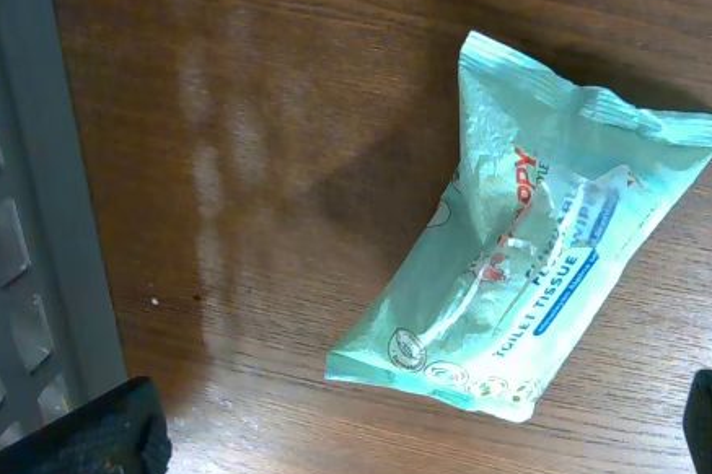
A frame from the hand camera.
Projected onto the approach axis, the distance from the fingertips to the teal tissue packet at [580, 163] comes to 0.07 m.
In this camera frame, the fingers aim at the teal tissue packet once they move up.
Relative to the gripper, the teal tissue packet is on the right.
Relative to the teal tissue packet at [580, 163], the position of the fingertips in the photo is lower.
